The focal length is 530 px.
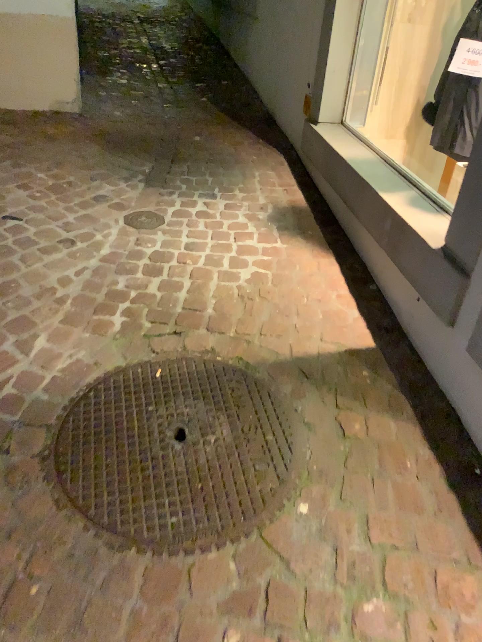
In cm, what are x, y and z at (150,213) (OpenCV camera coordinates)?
(-44, -50, 265)

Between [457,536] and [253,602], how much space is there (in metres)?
0.54

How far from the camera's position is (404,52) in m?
2.96

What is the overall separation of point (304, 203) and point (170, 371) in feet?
4.85

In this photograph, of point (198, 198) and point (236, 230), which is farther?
point (198, 198)

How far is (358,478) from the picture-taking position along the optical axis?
1455 millimetres

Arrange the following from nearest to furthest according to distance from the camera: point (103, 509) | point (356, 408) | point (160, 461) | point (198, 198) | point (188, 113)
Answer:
1. point (103, 509)
2. point (160, 461)
3. point (356, 408)
4. point (198, 198)
5. point (188, 113)

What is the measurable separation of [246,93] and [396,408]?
3.67 m

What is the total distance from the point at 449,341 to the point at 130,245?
4.60 feet

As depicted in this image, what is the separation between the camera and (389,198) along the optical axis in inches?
82.0

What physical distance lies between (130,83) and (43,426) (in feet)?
12.5

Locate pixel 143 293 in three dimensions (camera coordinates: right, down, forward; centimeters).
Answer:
(-38, -8, 211)

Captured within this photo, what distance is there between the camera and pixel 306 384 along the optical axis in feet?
5.77

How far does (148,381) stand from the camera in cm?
173

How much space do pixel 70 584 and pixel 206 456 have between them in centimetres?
46

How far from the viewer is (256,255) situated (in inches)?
94.1

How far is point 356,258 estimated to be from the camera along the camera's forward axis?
2416 mm

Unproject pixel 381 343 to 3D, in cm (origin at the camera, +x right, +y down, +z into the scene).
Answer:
(52, 11, 194)

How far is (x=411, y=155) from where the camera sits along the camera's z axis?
11.0 ft

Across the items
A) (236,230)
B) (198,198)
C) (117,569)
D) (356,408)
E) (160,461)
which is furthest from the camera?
(198,198)

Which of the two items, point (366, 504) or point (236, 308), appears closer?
point (366, 504)

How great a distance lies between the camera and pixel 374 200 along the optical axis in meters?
2.19
